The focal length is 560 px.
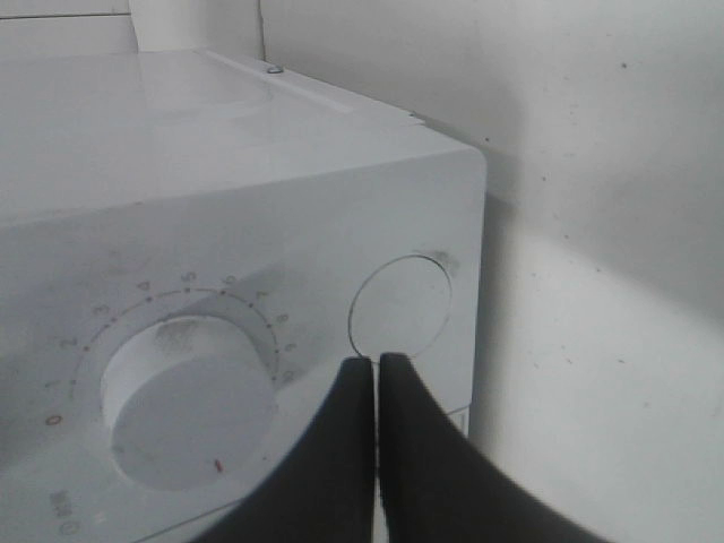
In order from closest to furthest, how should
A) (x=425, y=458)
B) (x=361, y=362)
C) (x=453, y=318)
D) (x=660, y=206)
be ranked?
1. (x=425, y=458)
2. (x=361, y=362)
3. (x=660, y=206)
4. (x=453, y=318)

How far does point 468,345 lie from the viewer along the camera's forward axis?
182 millimetres

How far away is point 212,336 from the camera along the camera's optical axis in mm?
128

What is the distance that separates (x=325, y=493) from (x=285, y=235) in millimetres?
77

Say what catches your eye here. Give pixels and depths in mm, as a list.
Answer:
- round button (401, 303): 162 mm

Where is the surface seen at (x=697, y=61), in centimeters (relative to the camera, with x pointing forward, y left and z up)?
(12.4, -7.2, 4.1)

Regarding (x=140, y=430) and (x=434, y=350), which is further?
(x=434, y=350)

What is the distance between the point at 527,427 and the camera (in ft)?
0.616

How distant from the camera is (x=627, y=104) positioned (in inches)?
5.51

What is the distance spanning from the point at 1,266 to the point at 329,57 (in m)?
0.204

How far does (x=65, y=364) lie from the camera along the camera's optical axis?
4.87 inches

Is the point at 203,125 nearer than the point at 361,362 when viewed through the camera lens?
No

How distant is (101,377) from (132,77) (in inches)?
6.63

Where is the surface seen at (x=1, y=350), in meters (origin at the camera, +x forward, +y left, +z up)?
(0.117, 0.074, -0.020)

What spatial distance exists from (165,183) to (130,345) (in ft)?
0.121

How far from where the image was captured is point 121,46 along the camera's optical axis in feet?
2.547

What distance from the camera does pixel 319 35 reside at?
288 millimetres

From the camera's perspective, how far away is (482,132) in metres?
0.188
